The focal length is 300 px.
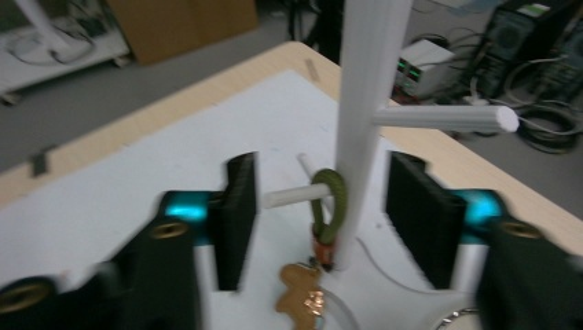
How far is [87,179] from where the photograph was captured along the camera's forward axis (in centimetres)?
35.4

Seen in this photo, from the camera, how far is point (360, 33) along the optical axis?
9.6cm

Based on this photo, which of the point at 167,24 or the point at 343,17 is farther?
the point at 167,24

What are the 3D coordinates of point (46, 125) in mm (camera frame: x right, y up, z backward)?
(-1158, 183, -1400)

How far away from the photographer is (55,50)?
1.627m

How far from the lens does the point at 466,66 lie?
1329mm

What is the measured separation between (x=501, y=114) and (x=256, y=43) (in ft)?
6.001

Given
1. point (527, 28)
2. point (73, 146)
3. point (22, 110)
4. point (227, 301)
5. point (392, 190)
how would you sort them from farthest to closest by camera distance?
point (22, 110)
point (527, 28)
point (73, 146)
point (227, 301)
point (392, 190)

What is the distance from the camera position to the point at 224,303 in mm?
256

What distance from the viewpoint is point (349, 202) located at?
6.64 inches

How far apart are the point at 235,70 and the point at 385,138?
27.4 cm

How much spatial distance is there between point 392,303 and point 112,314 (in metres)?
0.230

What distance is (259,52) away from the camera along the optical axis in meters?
1.676

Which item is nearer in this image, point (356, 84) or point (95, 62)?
point (356, 84)

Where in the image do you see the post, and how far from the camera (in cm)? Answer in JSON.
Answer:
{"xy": [365, 103], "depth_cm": 11.3}

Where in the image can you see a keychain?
(329, 206)

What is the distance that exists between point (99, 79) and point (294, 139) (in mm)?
1679

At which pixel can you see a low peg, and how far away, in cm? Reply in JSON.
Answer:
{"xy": [289, 198], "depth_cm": 13.2}

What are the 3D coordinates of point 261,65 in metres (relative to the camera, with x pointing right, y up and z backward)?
(-0.049, 0.166, -0.499)

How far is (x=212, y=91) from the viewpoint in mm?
463
